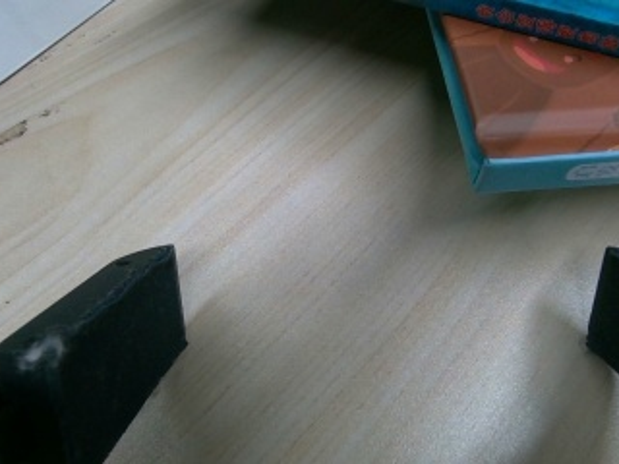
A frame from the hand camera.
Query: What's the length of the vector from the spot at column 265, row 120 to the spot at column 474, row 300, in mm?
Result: 78
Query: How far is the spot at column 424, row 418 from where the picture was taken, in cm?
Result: 8.5
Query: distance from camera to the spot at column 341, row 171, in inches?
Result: 4.6
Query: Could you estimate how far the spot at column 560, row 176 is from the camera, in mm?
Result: 75
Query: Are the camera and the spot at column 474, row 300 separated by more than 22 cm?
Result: no
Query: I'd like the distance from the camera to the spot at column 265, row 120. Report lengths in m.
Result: 0.126
